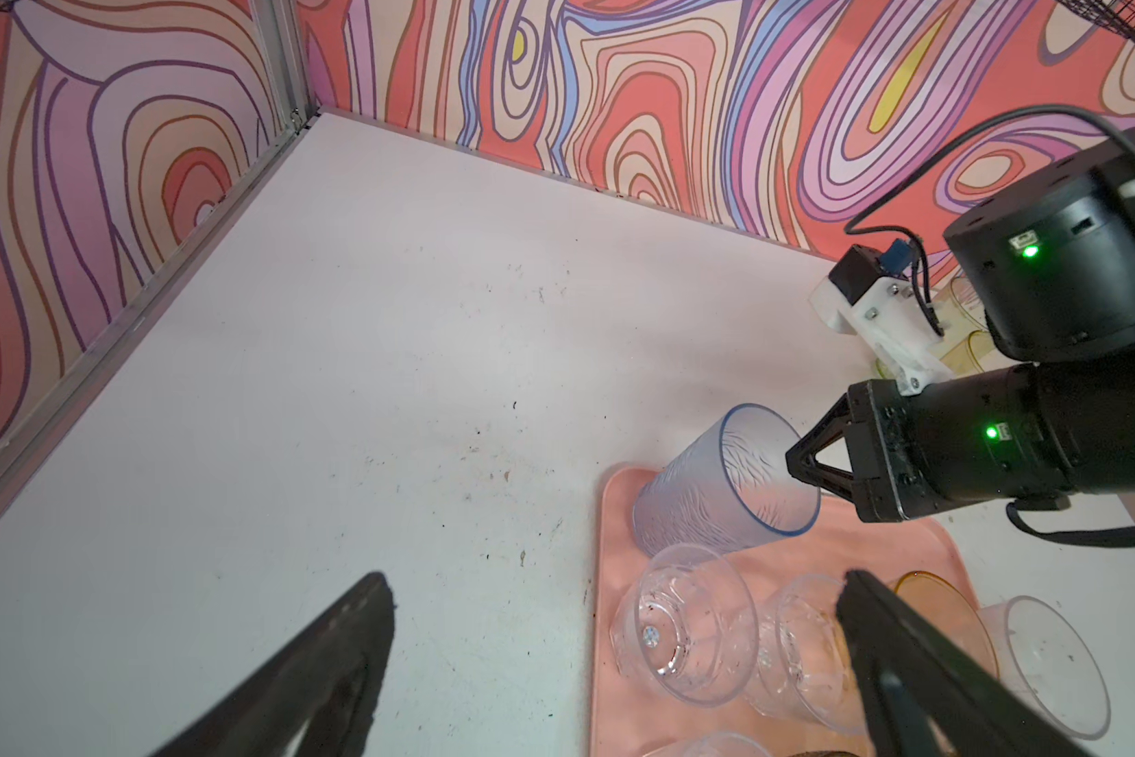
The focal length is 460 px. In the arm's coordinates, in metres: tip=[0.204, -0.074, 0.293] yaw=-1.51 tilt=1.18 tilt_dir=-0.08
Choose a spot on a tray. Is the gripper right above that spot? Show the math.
Tray: pixel (636, 721)
Where the gripper would land: (474, 699)
Offset right in the picture ≈ 0.112 m
Offset up in the picture ≈ -0.011 m
Picture right, in the arm's axes = (cos(yaw), sin(yaw)) = (cos(-1.51), sin(-1.51)) = (0.061, -0.998)
Picture up, in the arm's axes = (-sin(yaw), cos(yaw)) = (0.998, 0.061)
Move = offset right × picture right + offset up × picture up = 0.112 × (0.061, -0.998) + (-0.011) × (0.998, 0.061) = (-0.004, -0.112) m
Target = tip + move = (0.204, -0.074) + (-0.004, -0.112) = (0.200, -0.186) m
Distance to move = √((-0.004)² + (-0.112)²) = 0.112 m
Lined up (within 0.02 m)? 0.112 ≥ 0.02, so no
